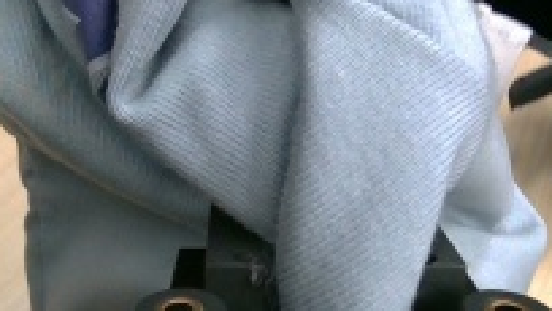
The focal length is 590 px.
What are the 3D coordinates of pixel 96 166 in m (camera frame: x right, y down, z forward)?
(-0.030, 0.002, 0.098)

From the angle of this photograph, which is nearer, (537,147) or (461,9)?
(461,9)

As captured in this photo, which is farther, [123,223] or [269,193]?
[123,223]

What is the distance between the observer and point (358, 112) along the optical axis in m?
0.077

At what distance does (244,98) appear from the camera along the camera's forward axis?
0.086m

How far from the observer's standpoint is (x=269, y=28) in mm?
88

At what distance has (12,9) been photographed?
0.337 feet

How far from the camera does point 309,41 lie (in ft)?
0.262

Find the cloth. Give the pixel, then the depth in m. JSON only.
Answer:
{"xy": [320, 128], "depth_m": 0.077}

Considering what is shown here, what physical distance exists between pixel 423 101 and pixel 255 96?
0.077ft

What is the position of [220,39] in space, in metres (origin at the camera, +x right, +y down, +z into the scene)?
(-0.008, -0.017, 0.088)

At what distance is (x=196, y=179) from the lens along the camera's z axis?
8.8 centimetres

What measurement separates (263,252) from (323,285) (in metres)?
0.012

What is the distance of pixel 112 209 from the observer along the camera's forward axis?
11.5cm

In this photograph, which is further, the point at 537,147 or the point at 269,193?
the point at 537,147

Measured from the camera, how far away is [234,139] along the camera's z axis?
0.280ft
